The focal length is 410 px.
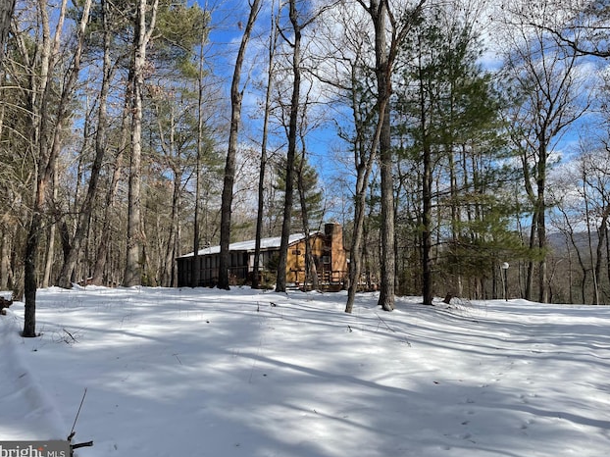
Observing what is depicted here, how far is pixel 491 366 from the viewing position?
17.4 ft

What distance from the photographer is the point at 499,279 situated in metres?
31.6

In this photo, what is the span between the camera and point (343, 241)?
31.3 metres

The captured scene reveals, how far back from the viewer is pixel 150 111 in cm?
2119

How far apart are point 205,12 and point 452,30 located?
1210 cm

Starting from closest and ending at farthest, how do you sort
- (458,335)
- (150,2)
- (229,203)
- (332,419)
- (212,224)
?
1. (332,419)
2. (458,335)
3. (229,203)
4. (150,2)
5. (212,224)

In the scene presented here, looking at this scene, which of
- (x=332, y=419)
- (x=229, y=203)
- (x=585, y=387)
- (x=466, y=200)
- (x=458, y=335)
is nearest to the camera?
(x=332, y=419)

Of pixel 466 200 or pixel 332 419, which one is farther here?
pixel 466 200

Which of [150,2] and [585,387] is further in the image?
[150,2]

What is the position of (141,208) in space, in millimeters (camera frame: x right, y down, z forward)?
(-9322, -1144, 23583)

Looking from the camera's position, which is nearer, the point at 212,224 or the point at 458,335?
the point at 458,335

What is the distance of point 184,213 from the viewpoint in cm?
2927

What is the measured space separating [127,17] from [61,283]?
32.0 ft

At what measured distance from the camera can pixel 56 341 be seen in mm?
4785

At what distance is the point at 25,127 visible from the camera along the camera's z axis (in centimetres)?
1481

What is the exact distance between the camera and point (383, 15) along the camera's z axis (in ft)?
31.4

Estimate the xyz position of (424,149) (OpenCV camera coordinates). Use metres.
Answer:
(3.03, -2.00, 10.46)

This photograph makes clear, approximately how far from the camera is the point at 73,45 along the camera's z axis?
14179 mm

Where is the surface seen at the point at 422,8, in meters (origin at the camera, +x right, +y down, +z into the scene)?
(2.85, -5.35, 10.03)

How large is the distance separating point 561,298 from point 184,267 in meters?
35.7

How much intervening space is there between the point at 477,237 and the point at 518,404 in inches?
268

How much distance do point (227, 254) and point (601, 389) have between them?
31.9 feet

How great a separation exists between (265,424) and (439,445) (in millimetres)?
1355
